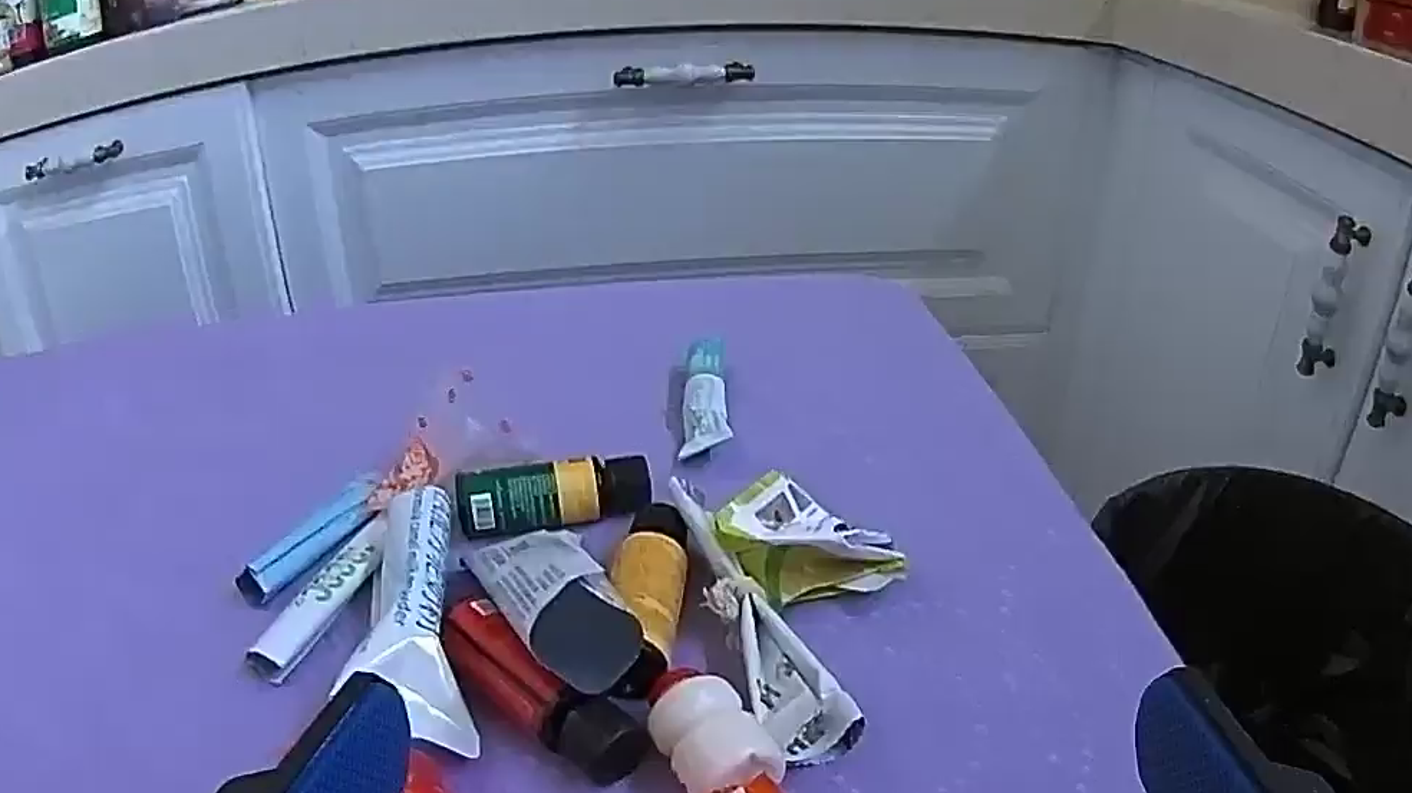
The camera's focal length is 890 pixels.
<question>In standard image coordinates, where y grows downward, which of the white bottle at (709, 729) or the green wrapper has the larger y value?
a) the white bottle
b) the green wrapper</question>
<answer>a) the white bottle</answer>
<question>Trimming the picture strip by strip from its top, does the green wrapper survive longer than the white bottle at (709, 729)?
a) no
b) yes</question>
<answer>a) no</answer>
